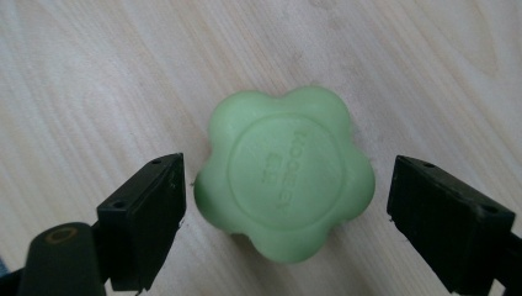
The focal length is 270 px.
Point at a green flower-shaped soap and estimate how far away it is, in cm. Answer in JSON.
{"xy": [285, 180], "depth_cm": 8.9}
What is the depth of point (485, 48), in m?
0.12
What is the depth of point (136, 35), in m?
0.12
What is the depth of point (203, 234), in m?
0.12
